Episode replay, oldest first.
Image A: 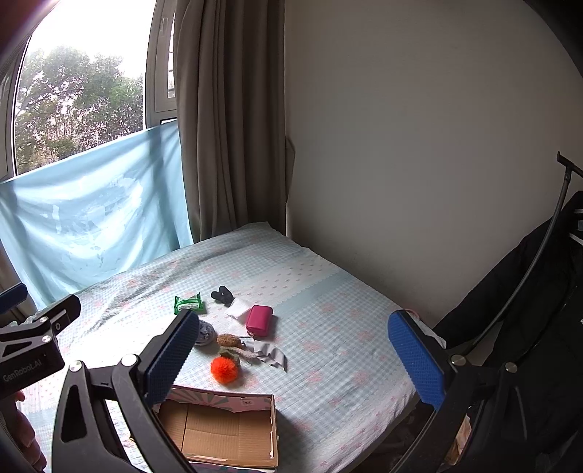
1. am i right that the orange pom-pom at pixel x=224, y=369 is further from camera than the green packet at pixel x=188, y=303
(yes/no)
no
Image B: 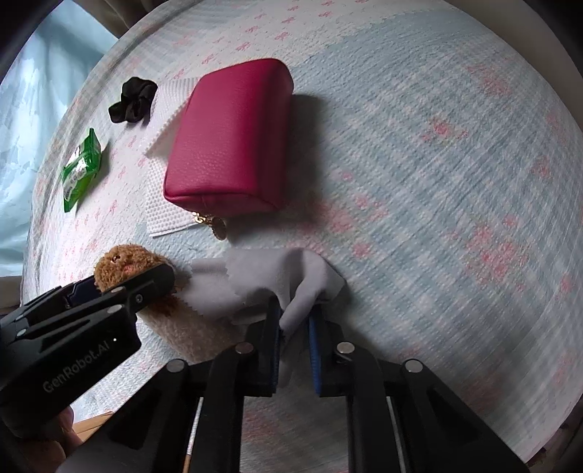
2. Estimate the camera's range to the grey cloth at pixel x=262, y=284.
about 113 millimetres
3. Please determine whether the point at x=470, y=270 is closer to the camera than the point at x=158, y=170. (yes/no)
yes
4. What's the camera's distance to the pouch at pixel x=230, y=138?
about 93 millimetres
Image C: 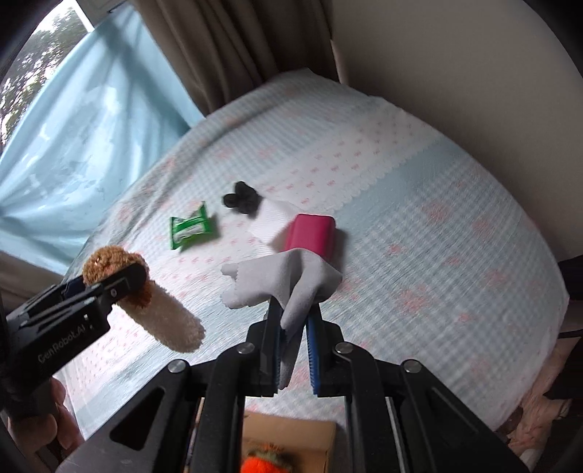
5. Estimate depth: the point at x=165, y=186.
about 514 millimetres
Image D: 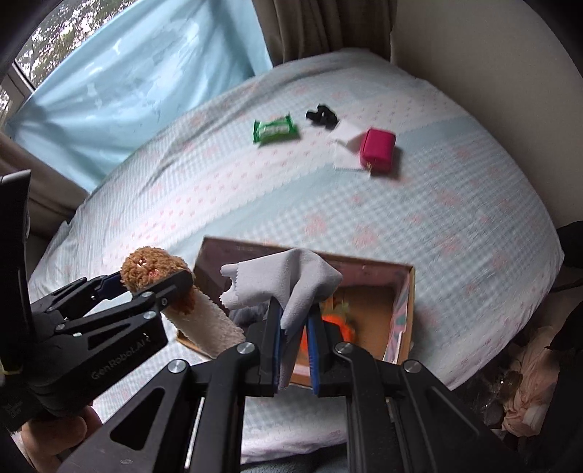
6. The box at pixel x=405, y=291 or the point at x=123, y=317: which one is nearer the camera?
the point at x=123, y=317
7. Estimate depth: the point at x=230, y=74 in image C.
about 540 millimetres
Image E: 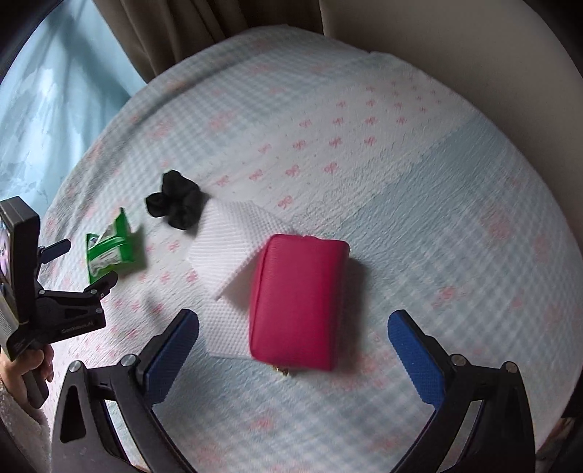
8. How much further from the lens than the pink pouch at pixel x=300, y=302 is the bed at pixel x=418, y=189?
about 48 millimetres
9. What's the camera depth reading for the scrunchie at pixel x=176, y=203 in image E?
about 214 millimetres
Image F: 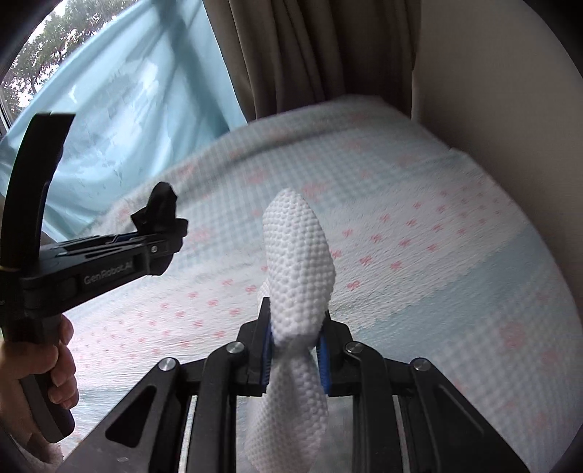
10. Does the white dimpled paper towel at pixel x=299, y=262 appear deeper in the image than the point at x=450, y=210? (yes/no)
no
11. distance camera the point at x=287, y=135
about 430 millimetres
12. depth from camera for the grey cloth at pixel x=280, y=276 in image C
about 123 millimetres
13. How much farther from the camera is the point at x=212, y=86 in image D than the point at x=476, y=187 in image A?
289 millimetres
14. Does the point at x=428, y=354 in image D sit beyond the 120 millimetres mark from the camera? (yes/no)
yes
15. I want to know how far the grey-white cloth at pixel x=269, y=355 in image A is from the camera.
about 569 millimetres
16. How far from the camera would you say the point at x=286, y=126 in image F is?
about 434 millimetres
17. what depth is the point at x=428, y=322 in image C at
about 273 millimetres
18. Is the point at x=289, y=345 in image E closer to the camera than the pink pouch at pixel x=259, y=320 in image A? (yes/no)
yes
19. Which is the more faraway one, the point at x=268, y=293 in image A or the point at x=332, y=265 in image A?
the point at x=332, y=265 in image A
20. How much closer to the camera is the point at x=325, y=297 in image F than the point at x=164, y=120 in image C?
578 millimetres
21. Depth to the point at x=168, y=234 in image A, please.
about 1112 millimetres
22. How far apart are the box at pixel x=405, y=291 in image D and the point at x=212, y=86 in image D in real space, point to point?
about 1069 millimetres
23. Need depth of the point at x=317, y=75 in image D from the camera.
about 572 millimetres
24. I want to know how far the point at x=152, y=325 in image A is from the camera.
about 616 millimetres
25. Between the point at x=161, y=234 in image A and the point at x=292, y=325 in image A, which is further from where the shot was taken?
the point at x=161, y=234 in image A
